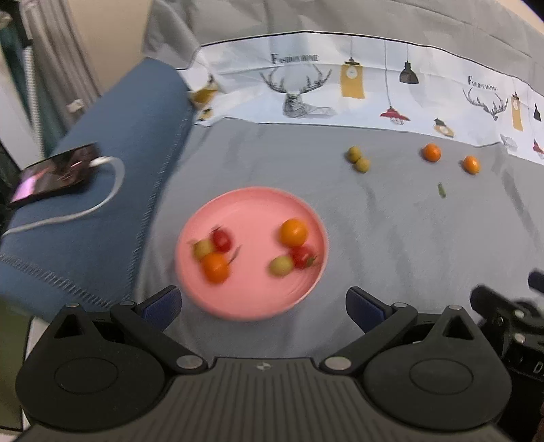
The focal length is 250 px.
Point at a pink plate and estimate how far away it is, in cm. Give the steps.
Pixel: (252, 299)
Edge pixels: (175, 253), (326, 253)
Span in pixels = 326 - 175 = 151 px
Actual span ~ 19.8 cm
Distance from the camera = focal length * actual span / span in pixels = 250 * 19.8 / 151 = 32.8 cm
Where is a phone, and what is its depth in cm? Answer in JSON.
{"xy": [54, 173], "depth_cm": 23.4}
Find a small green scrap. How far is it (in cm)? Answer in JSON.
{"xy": [441, 189], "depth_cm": 38.3}
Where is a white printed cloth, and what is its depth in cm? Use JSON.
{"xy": [340, 88], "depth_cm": 56.2}
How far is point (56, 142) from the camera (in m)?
0.566
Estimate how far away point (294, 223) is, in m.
0.328
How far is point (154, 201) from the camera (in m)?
0.380
